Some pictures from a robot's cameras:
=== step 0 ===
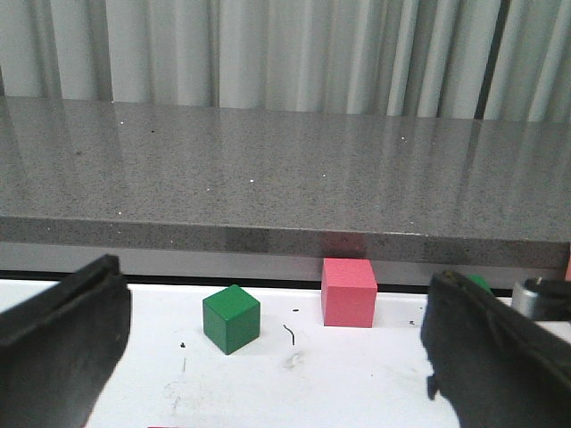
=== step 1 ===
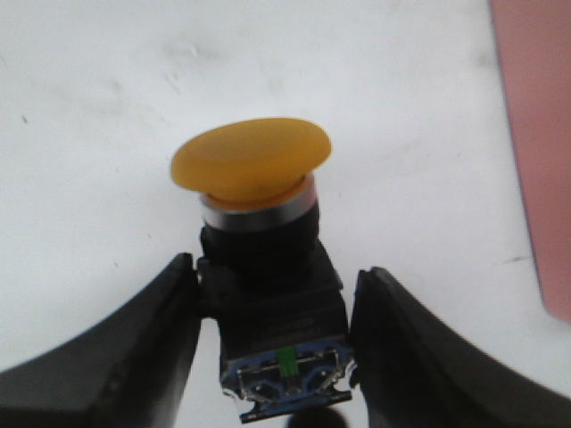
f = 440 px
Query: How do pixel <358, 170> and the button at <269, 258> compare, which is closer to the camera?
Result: The button at <269, 258>
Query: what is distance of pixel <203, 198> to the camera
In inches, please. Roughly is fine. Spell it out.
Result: Four inches
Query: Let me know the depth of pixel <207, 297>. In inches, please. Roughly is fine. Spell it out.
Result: Four inches
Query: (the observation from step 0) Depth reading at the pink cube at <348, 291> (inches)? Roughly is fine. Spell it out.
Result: Twenty inches
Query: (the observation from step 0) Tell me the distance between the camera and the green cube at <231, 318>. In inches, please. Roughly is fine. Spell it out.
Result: Nineteen inches
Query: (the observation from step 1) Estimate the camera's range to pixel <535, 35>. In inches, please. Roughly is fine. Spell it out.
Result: Nine inches
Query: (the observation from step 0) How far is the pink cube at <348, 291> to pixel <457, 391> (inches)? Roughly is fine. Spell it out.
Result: Seventeen inches
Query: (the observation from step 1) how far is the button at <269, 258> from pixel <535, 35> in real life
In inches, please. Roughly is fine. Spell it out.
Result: Eight inches
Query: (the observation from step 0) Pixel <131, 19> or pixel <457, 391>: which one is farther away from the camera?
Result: Pixel <131, 19>
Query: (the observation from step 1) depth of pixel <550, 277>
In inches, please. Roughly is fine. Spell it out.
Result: Ten inches
